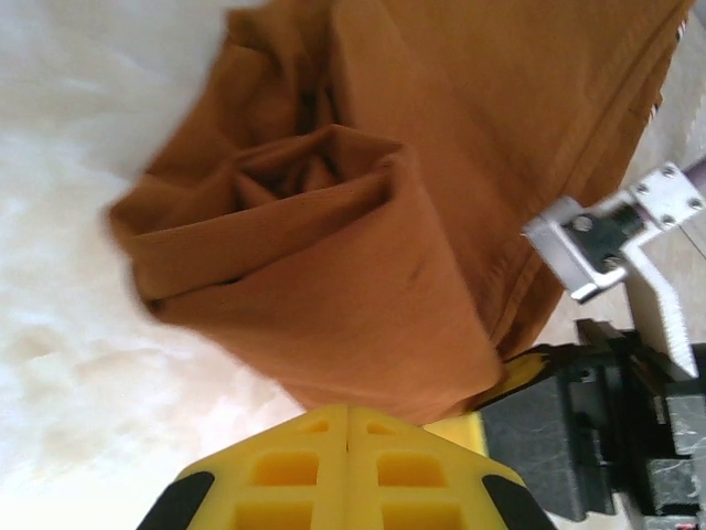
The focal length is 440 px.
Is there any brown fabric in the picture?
Yes, a large piece of brown fabric is in view.
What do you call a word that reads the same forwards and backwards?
It is called a palindrome.
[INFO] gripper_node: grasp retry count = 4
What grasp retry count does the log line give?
4 retries
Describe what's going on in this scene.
A piece of rusty brown fabric is bunched and folded over a pale surface. Yellow gripper fingers reach in from the bottom edge, and a black and silver mechanical device is at the right, next to the cloth.
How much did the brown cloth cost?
I can't tell from the photo what the cloth cost.
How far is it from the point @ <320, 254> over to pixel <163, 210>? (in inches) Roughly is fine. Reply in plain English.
Just about 3 inches.
